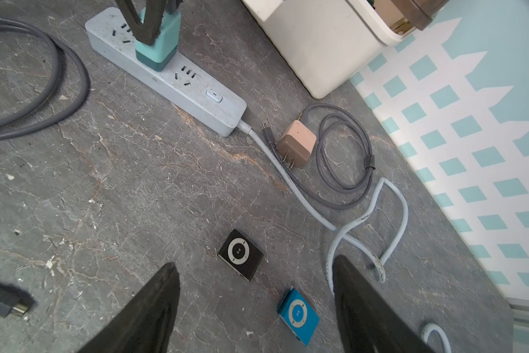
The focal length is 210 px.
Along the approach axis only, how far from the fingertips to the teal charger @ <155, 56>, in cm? 15.6 centimetres.
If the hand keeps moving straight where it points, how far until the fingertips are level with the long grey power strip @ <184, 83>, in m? 0.175 metres.
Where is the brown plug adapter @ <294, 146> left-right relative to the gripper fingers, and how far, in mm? 53 millimetres to the right.
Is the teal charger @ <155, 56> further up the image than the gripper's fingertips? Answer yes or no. Yes.
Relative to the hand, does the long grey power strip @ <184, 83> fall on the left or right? Left.
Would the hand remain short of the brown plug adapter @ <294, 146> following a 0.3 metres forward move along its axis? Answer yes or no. No.
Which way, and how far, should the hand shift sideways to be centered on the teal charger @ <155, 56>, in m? 0.094 metres to the left.
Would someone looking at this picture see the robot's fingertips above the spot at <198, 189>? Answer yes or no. No.
